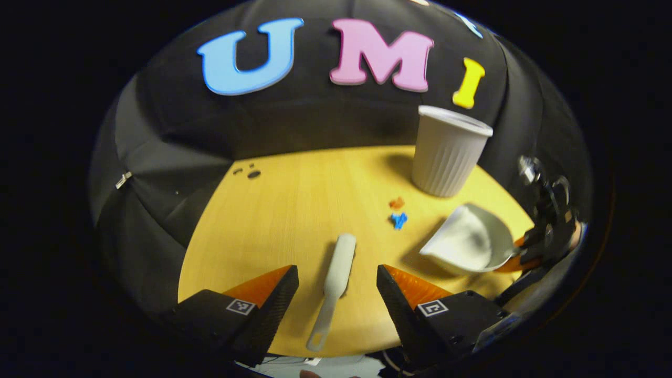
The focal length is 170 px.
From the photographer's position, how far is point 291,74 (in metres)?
0.339

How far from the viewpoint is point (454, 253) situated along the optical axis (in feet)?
0.835

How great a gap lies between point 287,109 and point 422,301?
537 mm

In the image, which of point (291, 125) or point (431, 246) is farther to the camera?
point (291, 125)

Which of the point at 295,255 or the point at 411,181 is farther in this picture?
the point at 411,181

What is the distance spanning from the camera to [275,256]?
0.297m

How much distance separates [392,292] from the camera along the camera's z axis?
0.096 metres

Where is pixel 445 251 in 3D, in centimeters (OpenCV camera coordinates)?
(21.6, 13.3, 26.1)

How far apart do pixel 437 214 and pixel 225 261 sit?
0.516m

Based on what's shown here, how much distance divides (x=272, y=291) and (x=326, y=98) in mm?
506

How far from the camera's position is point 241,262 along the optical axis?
282 millimetres

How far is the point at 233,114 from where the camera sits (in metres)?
0.390

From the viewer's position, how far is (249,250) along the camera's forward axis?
30.7 cm

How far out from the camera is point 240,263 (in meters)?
0.279

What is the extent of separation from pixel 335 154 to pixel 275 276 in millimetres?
550

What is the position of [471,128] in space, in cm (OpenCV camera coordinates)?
(27.8, -14.8, 23.6)

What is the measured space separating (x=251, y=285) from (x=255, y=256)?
0.235 metres

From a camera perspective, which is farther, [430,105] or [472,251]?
[430,105]

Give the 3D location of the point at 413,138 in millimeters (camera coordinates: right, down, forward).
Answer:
(316, -246, 598)

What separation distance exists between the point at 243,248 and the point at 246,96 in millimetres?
460

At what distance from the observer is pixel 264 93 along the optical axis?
365 millimetres
